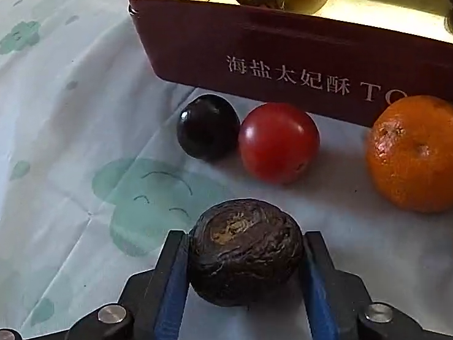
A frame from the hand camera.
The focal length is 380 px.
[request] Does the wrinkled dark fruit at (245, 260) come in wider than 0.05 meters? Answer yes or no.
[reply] No
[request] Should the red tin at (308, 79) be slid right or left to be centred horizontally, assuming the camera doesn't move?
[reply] Left
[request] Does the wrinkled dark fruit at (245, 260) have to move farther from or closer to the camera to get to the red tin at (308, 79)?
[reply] Farther
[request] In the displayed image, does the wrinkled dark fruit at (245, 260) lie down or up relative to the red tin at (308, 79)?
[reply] Down
